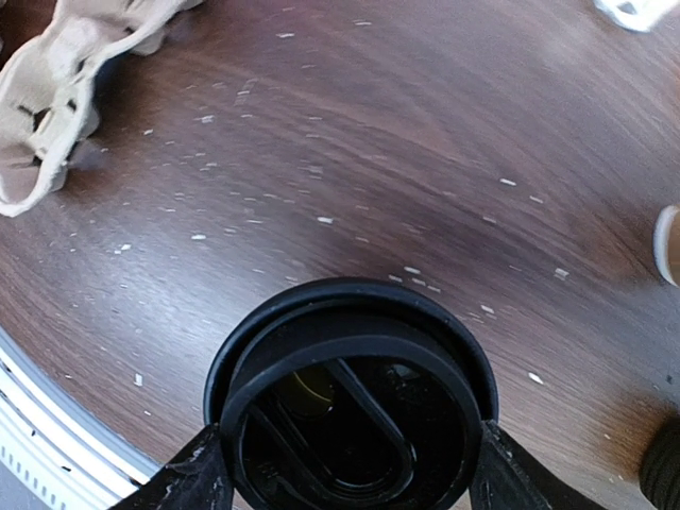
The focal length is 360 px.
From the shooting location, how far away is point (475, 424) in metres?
0.080

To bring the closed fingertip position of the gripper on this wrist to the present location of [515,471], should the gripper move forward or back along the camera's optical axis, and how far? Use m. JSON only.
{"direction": "back", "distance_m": 0.029}

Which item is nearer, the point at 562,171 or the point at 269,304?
the point at 269,304

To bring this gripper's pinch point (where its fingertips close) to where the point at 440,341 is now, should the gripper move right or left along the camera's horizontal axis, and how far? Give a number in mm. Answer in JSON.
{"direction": "right", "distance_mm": 24}

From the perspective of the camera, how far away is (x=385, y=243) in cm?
19.5

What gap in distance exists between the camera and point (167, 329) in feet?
0.634

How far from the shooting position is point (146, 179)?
0.625 ft

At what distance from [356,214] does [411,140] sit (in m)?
0.052

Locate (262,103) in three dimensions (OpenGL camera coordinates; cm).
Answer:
(-4.7, 8.5, -19.1)

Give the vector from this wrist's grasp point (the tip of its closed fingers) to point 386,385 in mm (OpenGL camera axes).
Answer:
(8, 22, 7)

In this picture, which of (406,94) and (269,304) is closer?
(269,304)

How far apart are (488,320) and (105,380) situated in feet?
0.809

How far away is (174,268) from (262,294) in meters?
0.055

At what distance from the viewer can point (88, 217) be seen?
19.0 centimetres

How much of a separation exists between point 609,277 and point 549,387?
0.084 metres

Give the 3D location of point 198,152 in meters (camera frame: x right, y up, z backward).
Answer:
(-0.085, 0.057, -0.191)

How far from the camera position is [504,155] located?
0.195 metres

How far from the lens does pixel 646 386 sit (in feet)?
0.663

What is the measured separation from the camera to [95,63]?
0.149 m

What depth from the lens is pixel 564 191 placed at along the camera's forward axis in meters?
0.196

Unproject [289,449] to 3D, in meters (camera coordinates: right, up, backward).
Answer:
(-0.014, -0.051, -0.083)

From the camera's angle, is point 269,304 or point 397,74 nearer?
point 269,304

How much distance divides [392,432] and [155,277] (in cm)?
16.7

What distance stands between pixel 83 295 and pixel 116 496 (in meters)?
0.160

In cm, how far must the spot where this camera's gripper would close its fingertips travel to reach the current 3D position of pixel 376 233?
12.2
